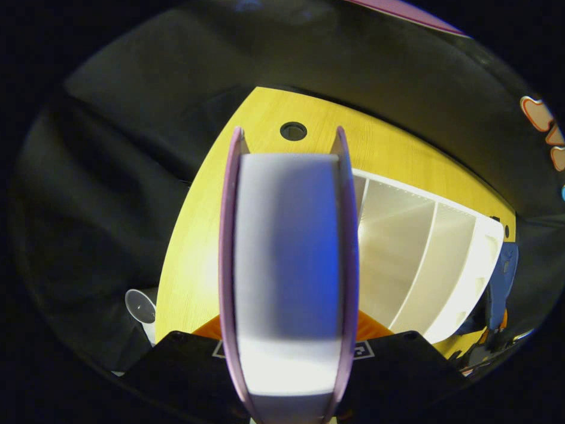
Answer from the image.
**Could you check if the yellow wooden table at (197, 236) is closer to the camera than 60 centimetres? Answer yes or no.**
Yes

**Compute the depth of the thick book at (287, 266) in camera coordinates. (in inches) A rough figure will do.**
4 inches

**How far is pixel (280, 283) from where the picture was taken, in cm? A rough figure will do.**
9 centimetres

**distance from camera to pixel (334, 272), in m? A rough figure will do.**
0.09 metres

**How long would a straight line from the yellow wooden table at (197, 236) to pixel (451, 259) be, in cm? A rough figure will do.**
41 centimetres

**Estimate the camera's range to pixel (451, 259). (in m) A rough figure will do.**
0.17 metres

